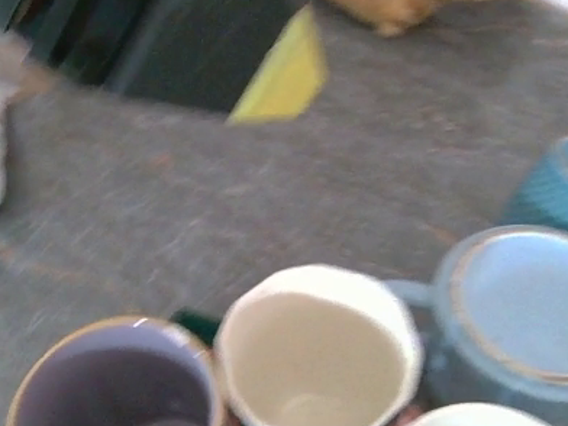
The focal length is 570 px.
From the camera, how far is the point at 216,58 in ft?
0.512

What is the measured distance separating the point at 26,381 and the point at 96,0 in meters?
0.155

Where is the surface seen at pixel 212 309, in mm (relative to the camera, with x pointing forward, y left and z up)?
(384, 49, -66)

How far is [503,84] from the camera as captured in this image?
0.539 meters

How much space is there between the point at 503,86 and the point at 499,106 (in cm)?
3.1

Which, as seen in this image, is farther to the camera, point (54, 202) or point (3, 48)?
point (3, 48)

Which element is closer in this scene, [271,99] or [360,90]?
[271,99]

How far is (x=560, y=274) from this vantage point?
295 millimetres

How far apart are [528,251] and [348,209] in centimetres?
16.0

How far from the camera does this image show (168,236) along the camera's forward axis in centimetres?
42.9

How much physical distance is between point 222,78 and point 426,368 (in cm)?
23.6

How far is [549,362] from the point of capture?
0.862 feet

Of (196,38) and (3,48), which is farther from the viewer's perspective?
(3,48)

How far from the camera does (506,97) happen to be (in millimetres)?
525

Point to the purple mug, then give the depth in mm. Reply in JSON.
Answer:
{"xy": [116, 413], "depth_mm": 283}

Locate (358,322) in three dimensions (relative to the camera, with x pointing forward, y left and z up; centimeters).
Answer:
(25.4, -3.3, -4.9)

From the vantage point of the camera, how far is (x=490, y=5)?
2.075ft

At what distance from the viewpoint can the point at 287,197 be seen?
453 millimetres
